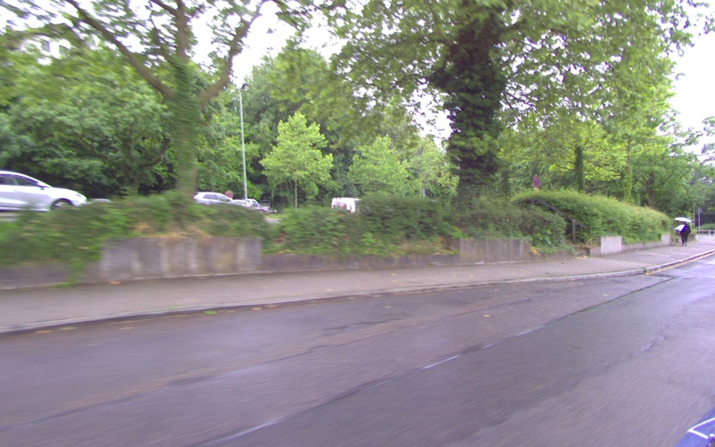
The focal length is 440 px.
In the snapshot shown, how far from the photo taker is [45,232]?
7334 millimetres

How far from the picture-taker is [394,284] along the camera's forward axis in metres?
8.86

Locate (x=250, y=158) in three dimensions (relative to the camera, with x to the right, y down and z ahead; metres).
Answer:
(-13.42, -7.83, 55.02)

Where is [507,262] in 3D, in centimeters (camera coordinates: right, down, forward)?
(428, 107, 1276)

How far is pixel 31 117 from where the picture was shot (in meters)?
24.4

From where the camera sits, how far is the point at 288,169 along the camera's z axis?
47.6m

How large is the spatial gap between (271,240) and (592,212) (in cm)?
1284

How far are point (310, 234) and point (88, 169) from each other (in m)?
37.2

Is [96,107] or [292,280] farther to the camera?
[96,107]

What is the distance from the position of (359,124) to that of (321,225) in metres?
7.42

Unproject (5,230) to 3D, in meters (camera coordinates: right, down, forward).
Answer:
(-6.09, 0.12, 7.51)

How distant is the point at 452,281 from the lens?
376 inches

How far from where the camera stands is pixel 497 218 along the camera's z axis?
43.4 feet

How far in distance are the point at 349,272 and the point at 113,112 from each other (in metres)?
23.3

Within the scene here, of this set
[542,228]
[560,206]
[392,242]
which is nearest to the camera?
[392,242]

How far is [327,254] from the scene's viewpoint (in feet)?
33.5

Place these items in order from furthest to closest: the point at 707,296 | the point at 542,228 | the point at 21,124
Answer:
the point at 21,124
the point at 542,228
the point at 707,296

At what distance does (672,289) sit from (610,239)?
8926 millimetres

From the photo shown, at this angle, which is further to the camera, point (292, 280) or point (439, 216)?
point (439, 216)

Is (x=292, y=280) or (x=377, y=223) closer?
(x=292, y=280)

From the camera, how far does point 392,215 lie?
11.7m

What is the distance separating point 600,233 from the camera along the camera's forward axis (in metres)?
17.5

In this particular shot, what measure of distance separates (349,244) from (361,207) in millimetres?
1584
